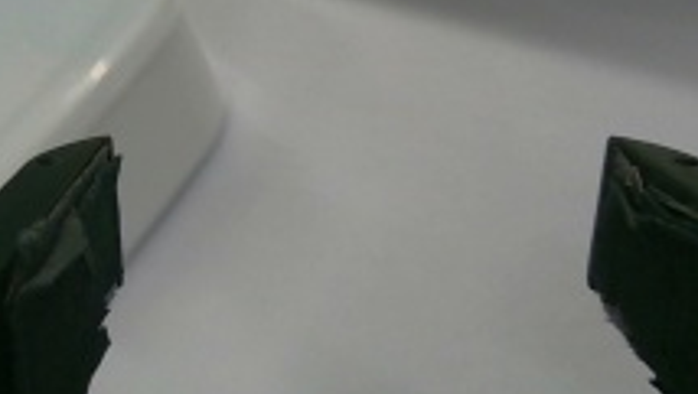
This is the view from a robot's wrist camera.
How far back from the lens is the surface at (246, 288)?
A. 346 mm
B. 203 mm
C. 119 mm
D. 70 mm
B
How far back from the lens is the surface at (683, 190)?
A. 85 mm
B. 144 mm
A
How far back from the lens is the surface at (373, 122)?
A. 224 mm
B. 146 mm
A
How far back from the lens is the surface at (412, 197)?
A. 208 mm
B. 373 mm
A
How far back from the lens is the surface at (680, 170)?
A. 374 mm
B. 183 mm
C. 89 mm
C
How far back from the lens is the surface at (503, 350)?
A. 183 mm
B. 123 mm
A
